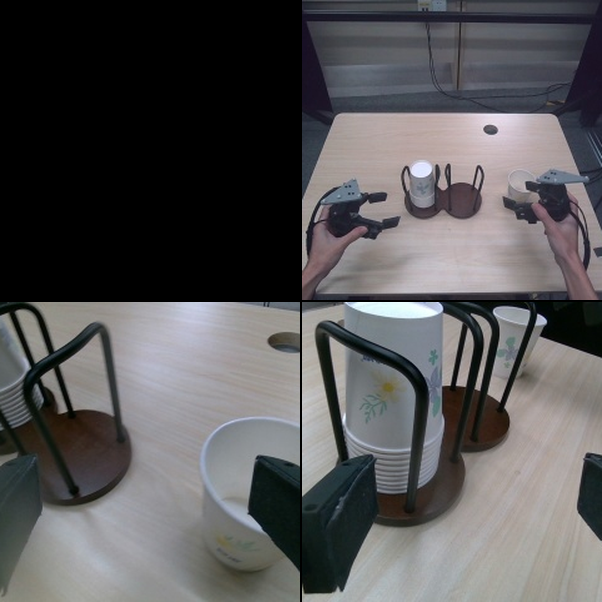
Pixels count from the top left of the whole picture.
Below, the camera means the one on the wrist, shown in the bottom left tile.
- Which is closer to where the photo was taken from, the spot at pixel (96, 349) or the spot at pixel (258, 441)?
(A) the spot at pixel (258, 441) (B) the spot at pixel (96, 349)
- A
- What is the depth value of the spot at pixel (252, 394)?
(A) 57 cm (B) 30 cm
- B
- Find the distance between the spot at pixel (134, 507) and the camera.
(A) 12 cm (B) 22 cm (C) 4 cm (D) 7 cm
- B
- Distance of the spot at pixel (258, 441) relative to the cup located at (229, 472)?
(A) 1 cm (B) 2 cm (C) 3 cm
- C
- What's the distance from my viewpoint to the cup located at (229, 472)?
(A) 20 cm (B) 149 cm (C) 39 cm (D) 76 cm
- A
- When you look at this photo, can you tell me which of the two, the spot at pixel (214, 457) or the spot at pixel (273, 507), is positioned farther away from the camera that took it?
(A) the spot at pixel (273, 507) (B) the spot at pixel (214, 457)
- B
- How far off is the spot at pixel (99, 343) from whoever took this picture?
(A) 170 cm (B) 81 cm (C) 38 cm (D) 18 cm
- C
